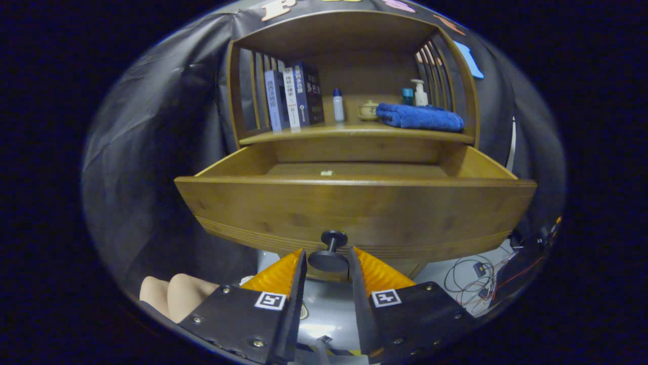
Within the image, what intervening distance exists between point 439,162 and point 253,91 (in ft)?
1.848

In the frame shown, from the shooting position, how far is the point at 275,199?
0.151 meters

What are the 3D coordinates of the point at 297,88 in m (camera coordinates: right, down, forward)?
(-0.093, -0.347, 0.407)

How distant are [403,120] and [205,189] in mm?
348

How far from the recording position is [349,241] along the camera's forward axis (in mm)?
162

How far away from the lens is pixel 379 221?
139 mm

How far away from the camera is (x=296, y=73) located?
37.7cm

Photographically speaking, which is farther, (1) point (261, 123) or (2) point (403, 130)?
(1) point (261, 123)

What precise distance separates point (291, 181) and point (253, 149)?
0.985ft

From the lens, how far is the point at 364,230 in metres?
0.149

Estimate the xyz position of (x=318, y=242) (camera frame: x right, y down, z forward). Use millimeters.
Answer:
(-11, 66, 174)

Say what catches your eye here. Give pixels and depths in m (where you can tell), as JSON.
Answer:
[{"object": "countertop", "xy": [304, 133], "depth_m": 0.312}, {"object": "towel", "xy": [420, 116], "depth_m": 0.254}, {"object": "drawer", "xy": [354, 212], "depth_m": 0.138}, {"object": "knob", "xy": [330, 251]}]

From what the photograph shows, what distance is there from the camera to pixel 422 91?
0.381m

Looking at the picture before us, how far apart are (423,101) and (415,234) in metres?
0.498

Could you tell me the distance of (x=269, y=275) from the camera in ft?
0.301

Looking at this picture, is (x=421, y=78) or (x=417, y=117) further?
(x=421, y=78)

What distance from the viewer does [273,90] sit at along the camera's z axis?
39.7 centimetres

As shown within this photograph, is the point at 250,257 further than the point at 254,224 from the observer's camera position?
Yes
